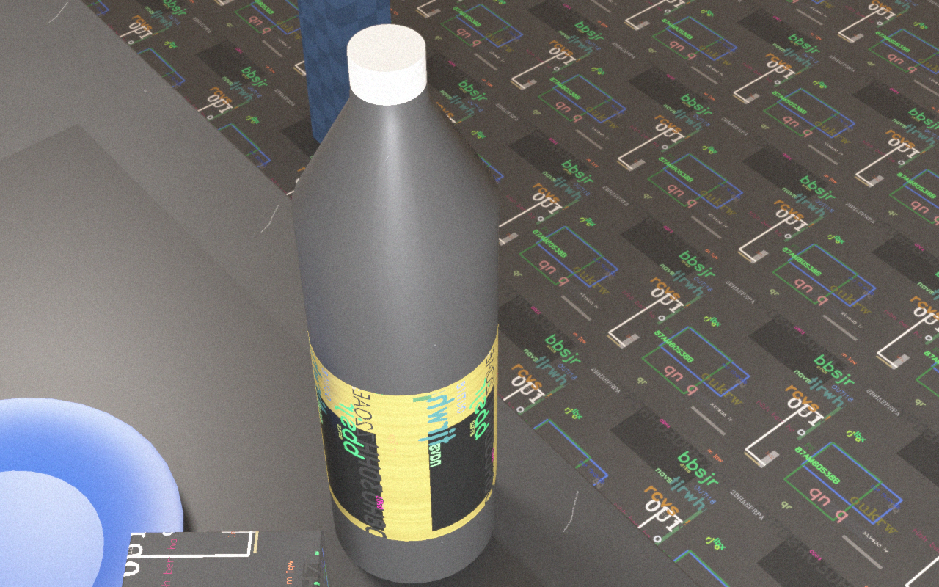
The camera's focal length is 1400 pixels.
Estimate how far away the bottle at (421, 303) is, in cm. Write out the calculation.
True size ≈ 8.4 cm
Edges: (304, 303), (497, 303)
Size in pixels = 497 - 304 = 193 px
Distance = focal length × true size / size in pixels = 1400 × 8.4 / 193 = 60.9 cm
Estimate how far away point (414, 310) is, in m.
0.58
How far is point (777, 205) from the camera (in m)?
2.18
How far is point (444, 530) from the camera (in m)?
0.70
